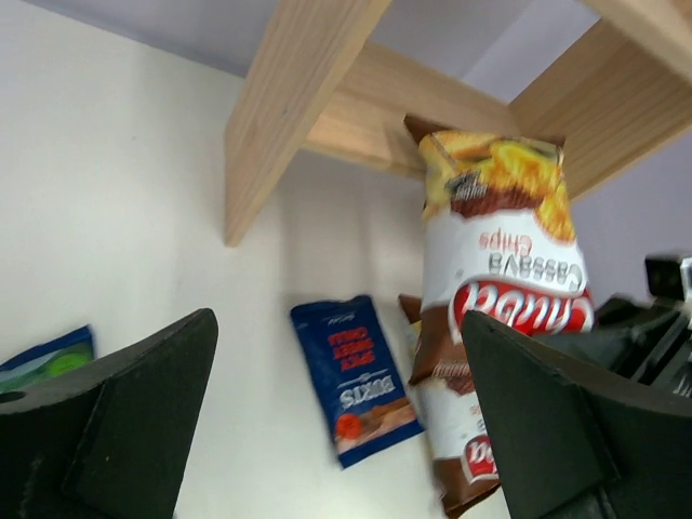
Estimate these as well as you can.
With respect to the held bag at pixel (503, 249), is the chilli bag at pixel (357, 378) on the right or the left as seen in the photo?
left
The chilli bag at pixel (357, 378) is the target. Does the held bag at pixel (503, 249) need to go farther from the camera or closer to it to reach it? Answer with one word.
farther
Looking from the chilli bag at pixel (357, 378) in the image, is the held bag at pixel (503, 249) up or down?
up
